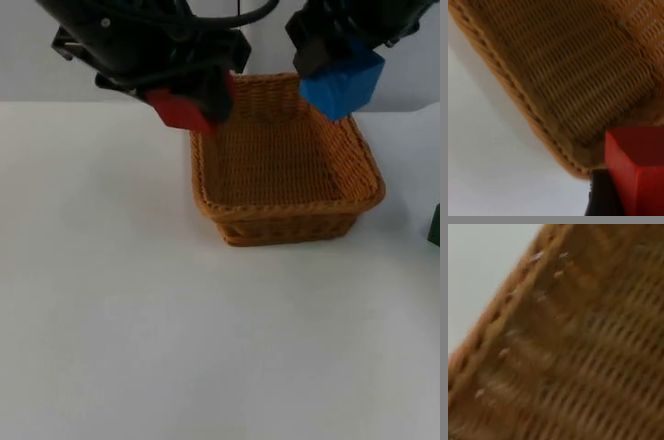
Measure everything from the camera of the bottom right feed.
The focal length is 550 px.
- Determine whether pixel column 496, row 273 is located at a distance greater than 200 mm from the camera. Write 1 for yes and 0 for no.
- 1
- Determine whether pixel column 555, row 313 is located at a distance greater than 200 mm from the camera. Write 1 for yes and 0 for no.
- 1
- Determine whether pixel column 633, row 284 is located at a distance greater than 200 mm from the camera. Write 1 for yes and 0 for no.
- 1
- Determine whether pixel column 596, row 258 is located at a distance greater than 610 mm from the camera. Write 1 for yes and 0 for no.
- 0
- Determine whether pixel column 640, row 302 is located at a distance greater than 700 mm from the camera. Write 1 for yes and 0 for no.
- 0
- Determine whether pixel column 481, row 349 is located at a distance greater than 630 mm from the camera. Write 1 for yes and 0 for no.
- 0
